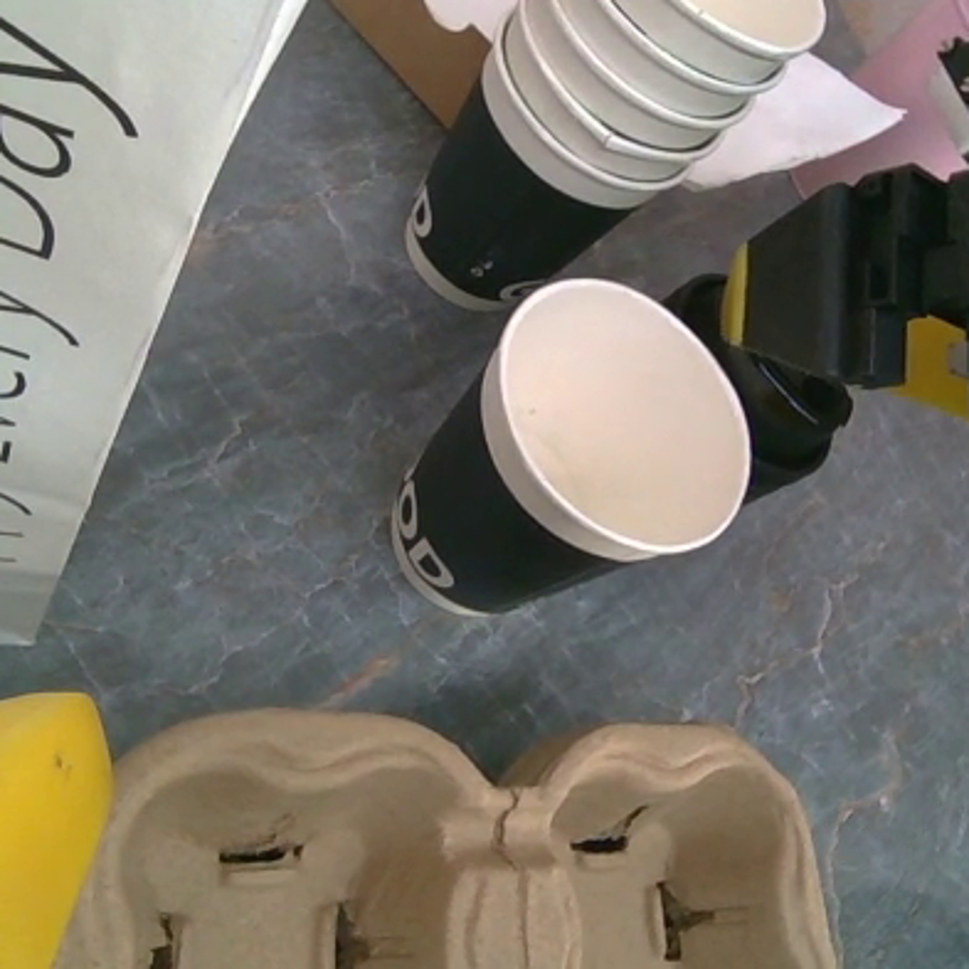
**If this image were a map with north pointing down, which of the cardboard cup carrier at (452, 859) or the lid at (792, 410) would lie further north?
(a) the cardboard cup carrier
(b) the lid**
a

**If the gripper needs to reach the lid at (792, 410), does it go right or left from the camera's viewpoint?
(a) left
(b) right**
b

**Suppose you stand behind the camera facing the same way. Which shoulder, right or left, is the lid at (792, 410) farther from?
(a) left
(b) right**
a

